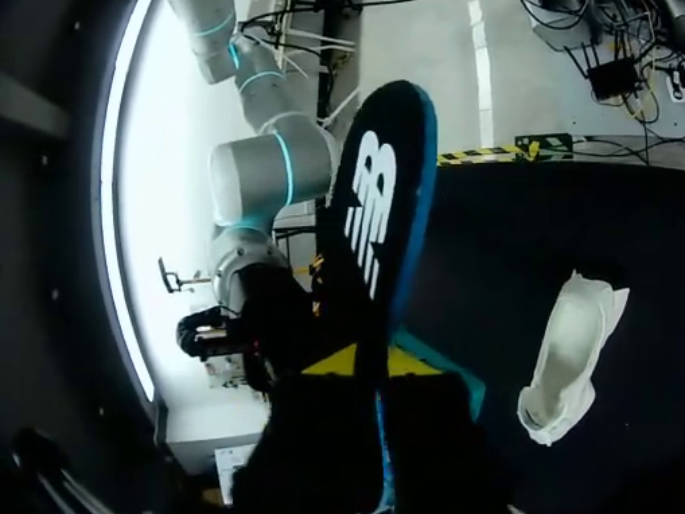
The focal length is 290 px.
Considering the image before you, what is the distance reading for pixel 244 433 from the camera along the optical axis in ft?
9.39

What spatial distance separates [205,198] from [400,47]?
2.38 metres

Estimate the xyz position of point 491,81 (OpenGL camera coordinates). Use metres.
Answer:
(0.740, 0.892, -1.086)

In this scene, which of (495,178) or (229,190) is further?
(495,178)

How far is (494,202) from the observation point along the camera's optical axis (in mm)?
424

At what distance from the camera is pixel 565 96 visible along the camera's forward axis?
2.257ft

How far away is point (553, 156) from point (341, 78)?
2544 mm

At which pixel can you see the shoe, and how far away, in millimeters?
(564, 359), 257 millimeters

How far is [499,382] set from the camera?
0.43 metres

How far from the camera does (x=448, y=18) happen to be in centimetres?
120.8

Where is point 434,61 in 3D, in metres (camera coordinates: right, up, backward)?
(0.561, 1.258, -1.433)

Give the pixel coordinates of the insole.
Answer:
[376,210]

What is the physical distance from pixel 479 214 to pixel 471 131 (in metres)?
1.11

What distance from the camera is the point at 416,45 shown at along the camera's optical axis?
1541 millimetres

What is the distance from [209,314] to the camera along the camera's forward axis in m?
2.44

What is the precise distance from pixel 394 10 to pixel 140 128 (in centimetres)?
278.8

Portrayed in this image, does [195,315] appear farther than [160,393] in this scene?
No

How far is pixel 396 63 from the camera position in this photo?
178.9cm

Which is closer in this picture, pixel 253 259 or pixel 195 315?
pixel 253 259
